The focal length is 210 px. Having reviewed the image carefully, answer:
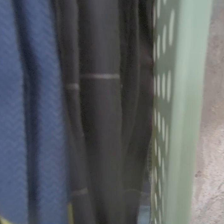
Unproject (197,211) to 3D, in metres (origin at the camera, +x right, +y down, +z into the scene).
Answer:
(0.065, 0.072, 0.150)

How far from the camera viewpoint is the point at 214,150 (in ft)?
0.460

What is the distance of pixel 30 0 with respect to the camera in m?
0.072

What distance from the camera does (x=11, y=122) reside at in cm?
7.7

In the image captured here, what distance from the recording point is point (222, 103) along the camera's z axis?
5.25 inches

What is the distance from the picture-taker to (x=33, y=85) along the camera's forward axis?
3.02 inches

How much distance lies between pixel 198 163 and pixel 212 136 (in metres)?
0.021

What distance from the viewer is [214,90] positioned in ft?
0.434

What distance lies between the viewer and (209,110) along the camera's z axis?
5.33 inches

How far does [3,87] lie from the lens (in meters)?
0.075

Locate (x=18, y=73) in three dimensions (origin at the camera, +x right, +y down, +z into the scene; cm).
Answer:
(-2.6, -1.0, 7.3)

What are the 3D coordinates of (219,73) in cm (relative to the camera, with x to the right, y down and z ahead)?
(7.1, -2.5, 13.0)

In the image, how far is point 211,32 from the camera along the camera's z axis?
12.6cm
